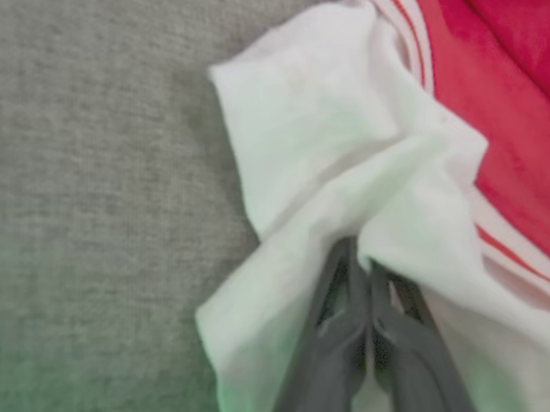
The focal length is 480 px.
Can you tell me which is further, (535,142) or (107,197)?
(535,142)

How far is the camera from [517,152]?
0.159 meters

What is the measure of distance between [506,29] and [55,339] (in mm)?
169

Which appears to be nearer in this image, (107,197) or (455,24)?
(107,197)

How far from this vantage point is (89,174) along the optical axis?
8.7 centimetres

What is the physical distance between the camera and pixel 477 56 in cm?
16.1

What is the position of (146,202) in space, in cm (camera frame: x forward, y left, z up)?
(9.0, 2.2, 0.1)

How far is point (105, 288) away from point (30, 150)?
0.98 inches

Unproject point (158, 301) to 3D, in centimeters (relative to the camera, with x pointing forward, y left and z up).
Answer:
(8.8, 1.9, -1.6)

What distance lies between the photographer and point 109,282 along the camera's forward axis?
0.085 metres

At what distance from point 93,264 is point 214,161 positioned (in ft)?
0.092

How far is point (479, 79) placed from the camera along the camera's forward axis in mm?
159

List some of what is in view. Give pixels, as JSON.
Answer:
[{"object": "white fabric", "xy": [417, 222]}]

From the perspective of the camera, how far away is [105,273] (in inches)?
3.35

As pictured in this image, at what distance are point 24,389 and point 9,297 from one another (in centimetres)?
1.3

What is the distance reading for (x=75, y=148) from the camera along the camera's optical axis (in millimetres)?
86

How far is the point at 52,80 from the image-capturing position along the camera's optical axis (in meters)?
0.087
